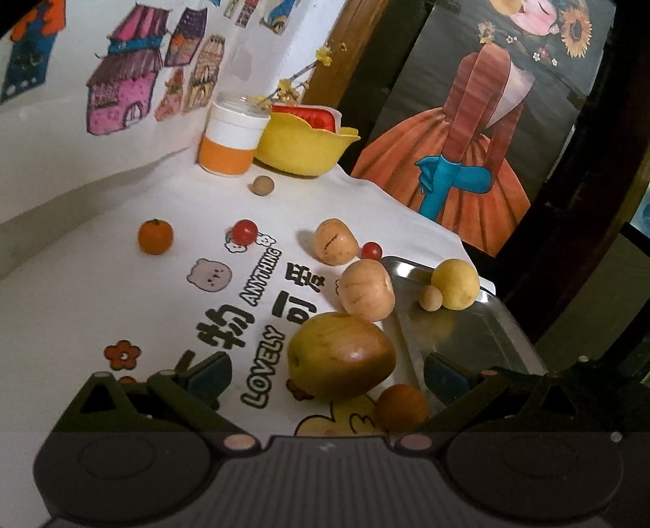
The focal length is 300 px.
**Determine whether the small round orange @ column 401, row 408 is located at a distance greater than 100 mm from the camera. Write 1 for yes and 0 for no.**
1

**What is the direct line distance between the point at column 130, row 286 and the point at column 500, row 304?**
42.2 cm.

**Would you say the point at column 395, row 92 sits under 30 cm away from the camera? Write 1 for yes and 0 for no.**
0

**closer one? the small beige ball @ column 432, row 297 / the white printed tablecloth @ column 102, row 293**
The white printed tablecloth.

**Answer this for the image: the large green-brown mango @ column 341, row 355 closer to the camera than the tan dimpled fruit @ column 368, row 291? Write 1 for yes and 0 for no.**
1

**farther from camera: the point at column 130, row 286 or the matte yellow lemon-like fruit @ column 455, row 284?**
The matte yellow lemon-like fruit @ column 455, row 284.

